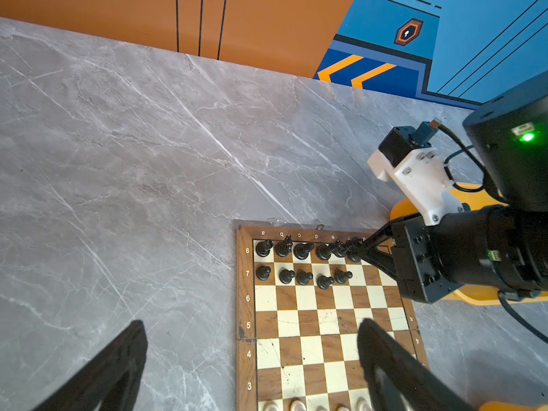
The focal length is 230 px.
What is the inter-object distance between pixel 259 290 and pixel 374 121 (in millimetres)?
409

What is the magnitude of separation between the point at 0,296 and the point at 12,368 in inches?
2.48

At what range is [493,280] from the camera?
0.603 feet

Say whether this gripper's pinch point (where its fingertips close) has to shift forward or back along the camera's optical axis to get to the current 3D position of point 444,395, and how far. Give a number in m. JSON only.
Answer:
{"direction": "back", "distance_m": 0.031}

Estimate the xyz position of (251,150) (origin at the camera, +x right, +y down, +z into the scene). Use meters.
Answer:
(-0.038, -0.081, 0.360)

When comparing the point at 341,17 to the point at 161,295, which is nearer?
the point at 161,295

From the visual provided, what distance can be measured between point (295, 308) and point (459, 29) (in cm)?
56.3

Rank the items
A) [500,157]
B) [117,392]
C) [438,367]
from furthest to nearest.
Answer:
1. [438,367]
2. [500,157]
3. [117,392]

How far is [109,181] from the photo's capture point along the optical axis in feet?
0.883

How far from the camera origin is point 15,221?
0.221 metres

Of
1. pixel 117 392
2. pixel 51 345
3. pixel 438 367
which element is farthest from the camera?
pixel 438 367

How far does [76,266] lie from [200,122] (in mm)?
238

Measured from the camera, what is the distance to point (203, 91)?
14.71 inches

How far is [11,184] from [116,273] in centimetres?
15.3

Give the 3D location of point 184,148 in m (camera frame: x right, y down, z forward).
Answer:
(-0.130, -0.077, 0.322)

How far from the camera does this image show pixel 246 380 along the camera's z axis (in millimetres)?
231

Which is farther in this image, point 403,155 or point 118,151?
point 118,151

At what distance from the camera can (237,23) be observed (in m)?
0.384

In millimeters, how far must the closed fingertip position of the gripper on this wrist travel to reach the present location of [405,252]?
169

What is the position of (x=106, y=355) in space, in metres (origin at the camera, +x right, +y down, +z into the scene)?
(-0.053, 0.044, 0.069)

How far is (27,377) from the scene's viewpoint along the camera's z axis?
7.30 inches

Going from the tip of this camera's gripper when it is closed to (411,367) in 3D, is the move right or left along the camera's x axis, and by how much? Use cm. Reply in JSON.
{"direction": "right", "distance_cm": 4.9}

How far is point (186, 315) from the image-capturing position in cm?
24.6

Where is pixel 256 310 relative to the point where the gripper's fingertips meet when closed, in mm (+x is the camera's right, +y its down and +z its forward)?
(-12, 60, 164)

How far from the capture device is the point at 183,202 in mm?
292

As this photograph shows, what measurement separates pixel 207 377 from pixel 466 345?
14.33 inches

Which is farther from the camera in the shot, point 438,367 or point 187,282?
point 438,367
